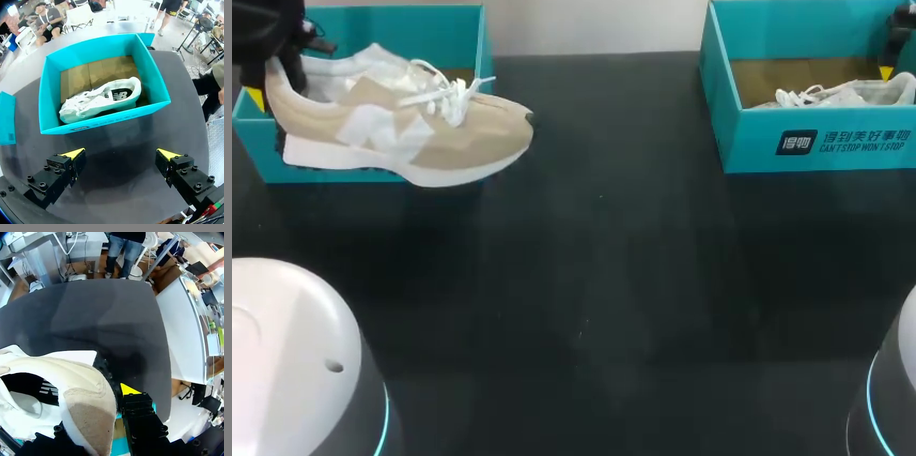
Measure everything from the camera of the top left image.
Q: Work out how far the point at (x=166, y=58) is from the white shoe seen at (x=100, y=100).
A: Roughly 44.8 centimetres.
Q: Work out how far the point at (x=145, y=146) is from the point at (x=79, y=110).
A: Roughly 26.4 centimetres.
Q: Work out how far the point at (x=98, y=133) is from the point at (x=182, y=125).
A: Roughly 35.3 centimetres.
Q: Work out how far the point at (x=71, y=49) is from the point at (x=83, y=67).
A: Roughly 11.5 centimetres.
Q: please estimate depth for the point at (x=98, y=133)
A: Approximately 35.5 centimetres.
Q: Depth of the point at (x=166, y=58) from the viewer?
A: About 41.9 centimetres from the camera.
